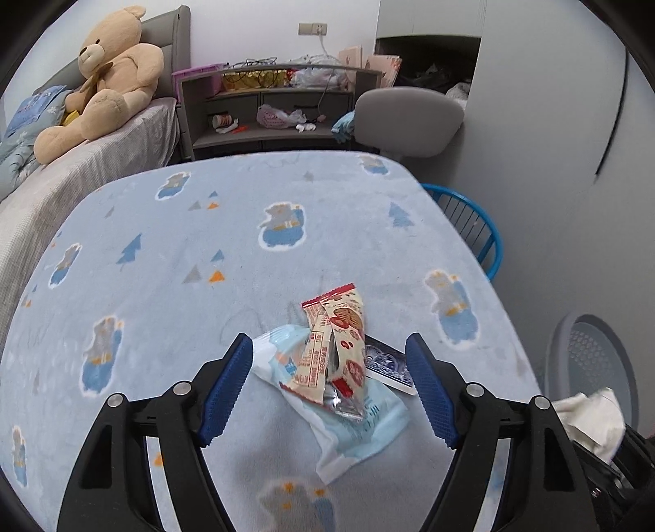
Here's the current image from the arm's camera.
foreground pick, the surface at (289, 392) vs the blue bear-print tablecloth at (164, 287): the surface at (289, 392)
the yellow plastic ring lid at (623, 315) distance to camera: not in frame
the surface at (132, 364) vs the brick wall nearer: not in the image
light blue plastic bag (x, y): (356, 430)
